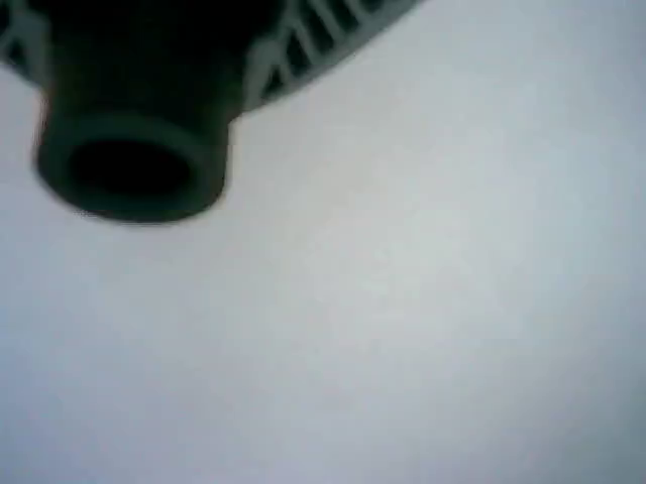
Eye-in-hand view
Find the distance between the spot at column 257, row 426 and the camera. (in centimetres) Answer: 23.0 cm.
